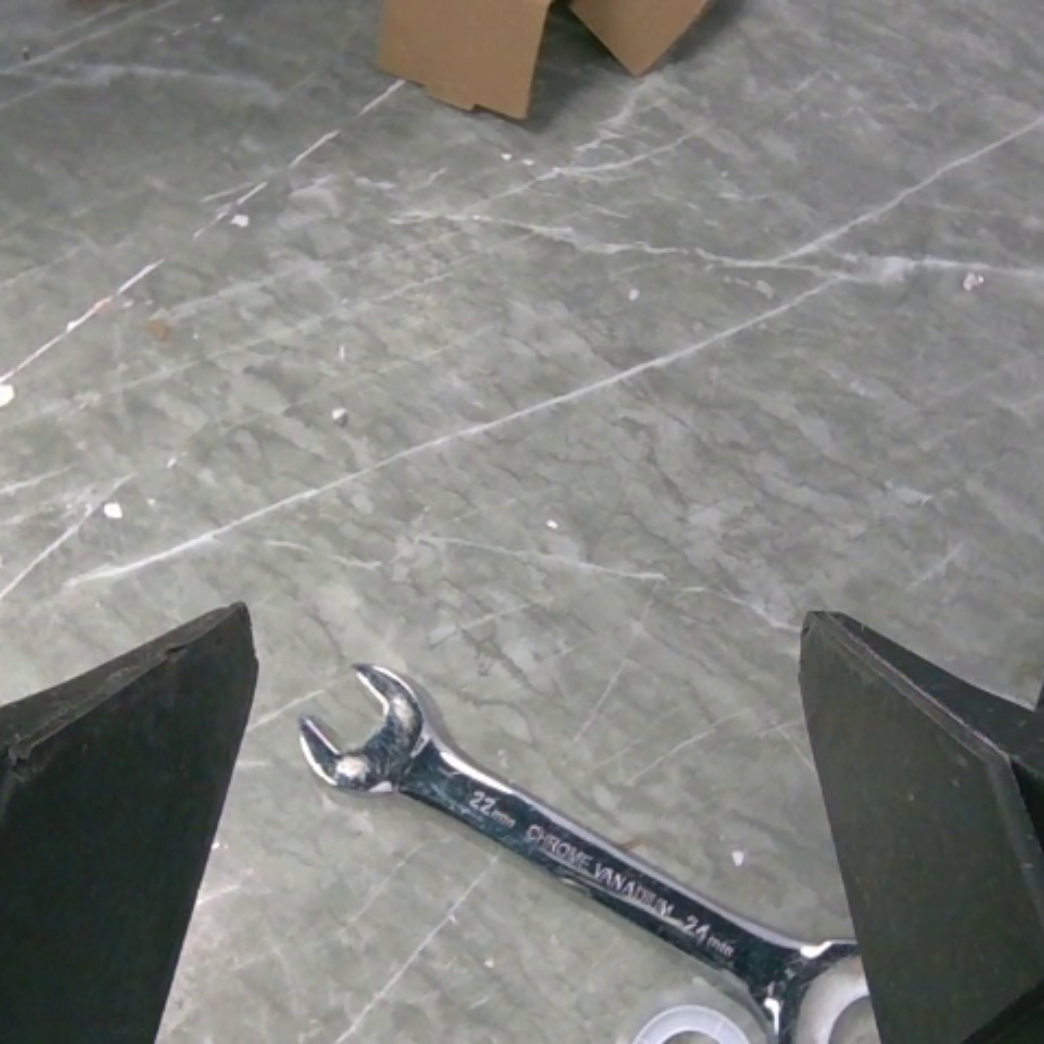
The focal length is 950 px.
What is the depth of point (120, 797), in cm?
10.5
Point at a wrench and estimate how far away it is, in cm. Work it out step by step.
Location: (407, 762)
Endpoints: (372, 734), (807, 986)
Apparent size = √((807 − 372)² + (986 − 734)²) = 503 px
Real size ≈ 16.1 cm
Depth = focal length × real size ÷ apparent size = 950 × 16.1 ÷ 503 = 30.4 cm
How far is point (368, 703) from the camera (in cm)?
33.6
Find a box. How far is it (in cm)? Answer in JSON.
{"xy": [460, 44], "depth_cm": 42.0}
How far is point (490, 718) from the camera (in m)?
0.332
